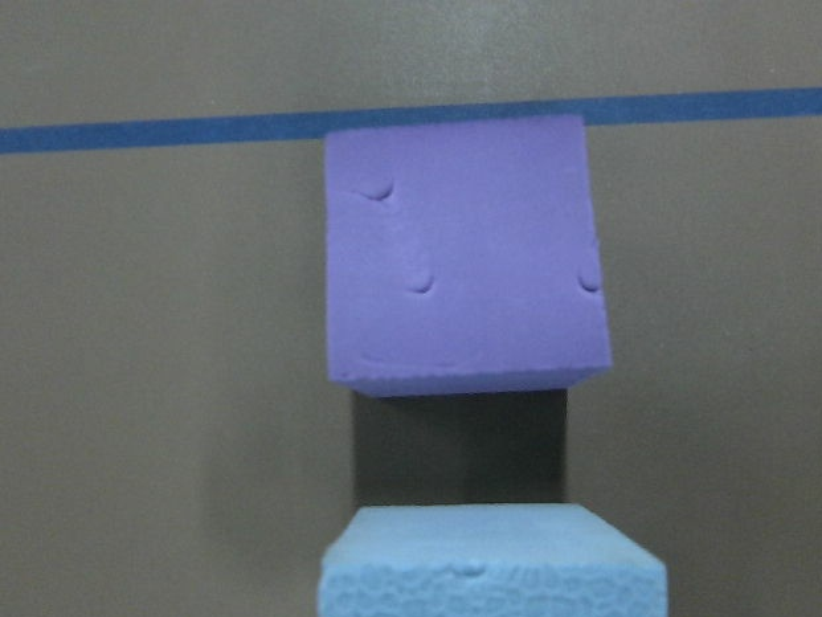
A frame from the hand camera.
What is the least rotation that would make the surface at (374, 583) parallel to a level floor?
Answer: 5 deg
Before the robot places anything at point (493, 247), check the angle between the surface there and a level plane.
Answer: 1 deg
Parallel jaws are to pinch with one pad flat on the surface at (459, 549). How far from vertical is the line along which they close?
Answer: 85 deg
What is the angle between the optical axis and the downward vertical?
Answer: 13 deg
